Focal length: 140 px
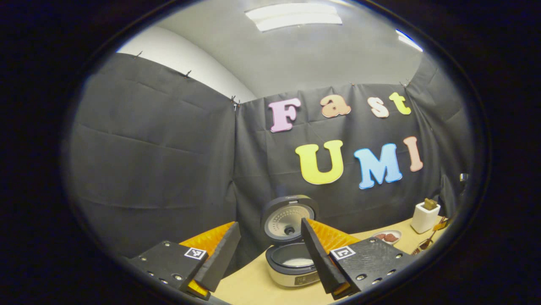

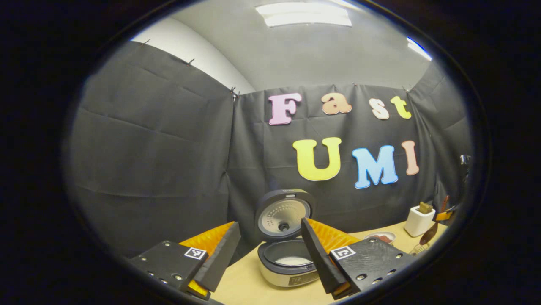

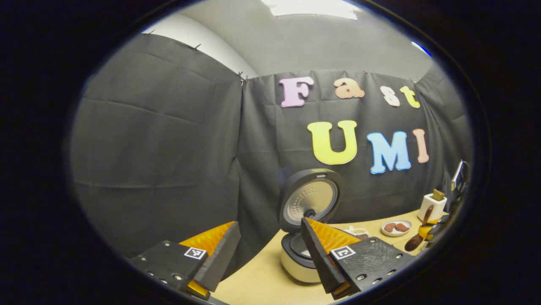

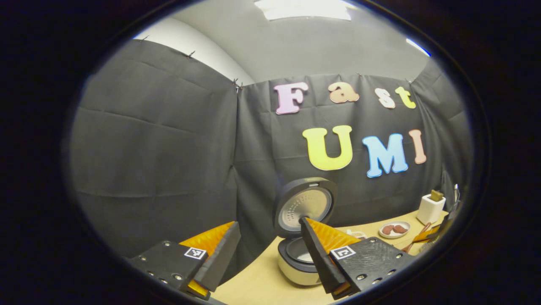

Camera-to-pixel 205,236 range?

around 3.8 inches

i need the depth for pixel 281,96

around 43.2 inches

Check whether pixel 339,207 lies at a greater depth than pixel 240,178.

no

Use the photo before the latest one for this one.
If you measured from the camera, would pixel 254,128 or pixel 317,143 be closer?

pixel 317,143

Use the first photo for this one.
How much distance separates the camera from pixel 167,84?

around 27.3 inches

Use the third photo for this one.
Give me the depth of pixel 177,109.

around 24.2 inches

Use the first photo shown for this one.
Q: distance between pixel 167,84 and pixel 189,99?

around 10.7 inches

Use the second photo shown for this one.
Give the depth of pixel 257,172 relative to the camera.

around 40.4 inches

